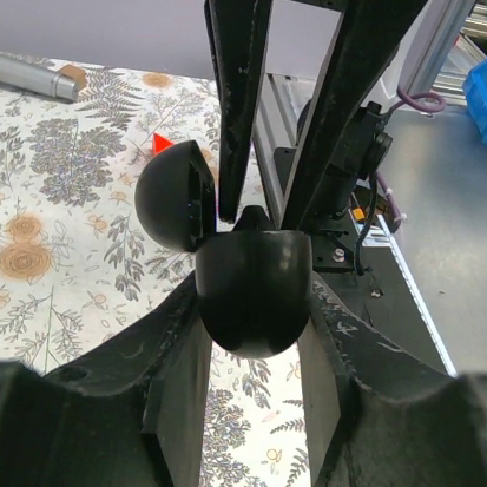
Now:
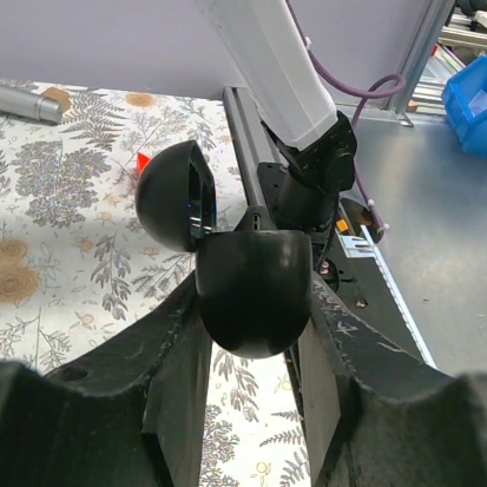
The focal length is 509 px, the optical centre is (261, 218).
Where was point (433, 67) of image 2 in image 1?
[454, 58]
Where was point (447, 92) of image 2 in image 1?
[468, 83]
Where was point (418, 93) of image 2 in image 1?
[438, 83]
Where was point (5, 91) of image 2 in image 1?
[21, 67]
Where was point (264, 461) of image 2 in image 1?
[275, 448]
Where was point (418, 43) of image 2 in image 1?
[441, 30]
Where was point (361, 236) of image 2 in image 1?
[377, 225]
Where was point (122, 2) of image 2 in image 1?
out of view
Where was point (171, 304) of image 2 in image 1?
on the gripper
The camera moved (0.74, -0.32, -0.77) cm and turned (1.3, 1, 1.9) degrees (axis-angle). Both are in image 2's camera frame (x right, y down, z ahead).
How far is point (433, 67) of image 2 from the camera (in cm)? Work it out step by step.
Match in image 1: (454, 58)
Lens distortion: small
Corrected for the turn = (454, 58) rotated by (-1.3, -1, -1.9) degrees = (437, 66)
Disparity in x = 437 - 433 = 4 px, too small to triangulate
Depth ≈ 107.5 cm
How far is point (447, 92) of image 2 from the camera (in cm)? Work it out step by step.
Match in image 1: (468, 83)
Lens distortion: small
Corrected for the turn = (468, 83) rotated by (-1.3, -1, -1.9) degrees = (452, 90)
Disparity in x = 452 - 447 = 5 px, too small to triangulate
Depth ≈ 87.1 cm
